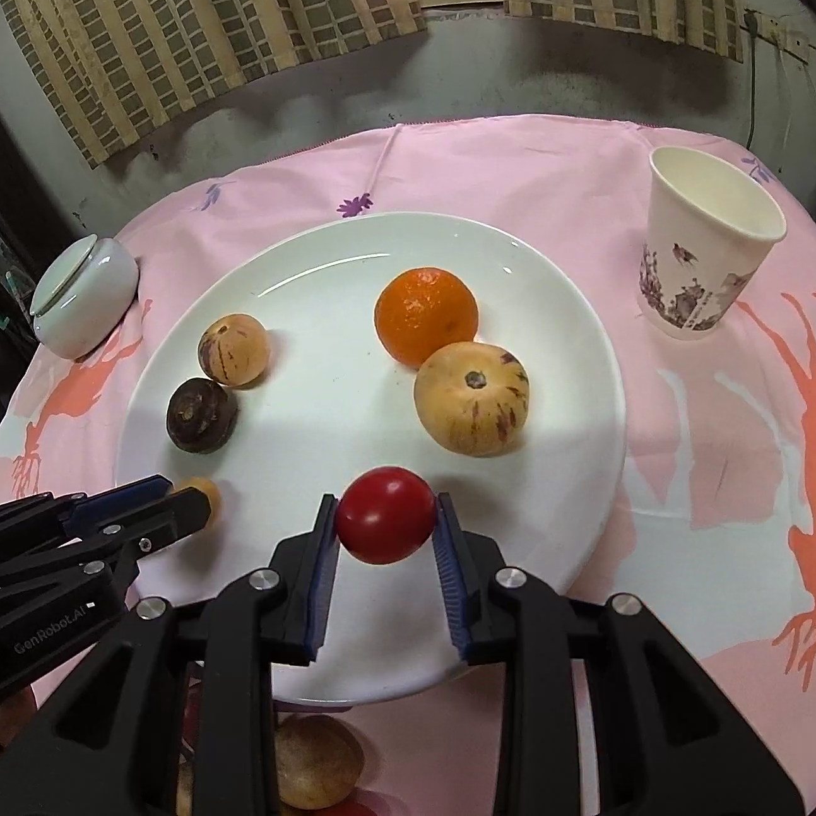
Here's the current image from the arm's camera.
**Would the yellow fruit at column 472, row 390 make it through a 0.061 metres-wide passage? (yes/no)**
yes

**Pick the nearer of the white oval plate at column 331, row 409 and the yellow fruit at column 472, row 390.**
the yellow fruit

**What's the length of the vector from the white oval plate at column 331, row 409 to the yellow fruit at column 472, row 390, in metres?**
approx. 0.080 metres

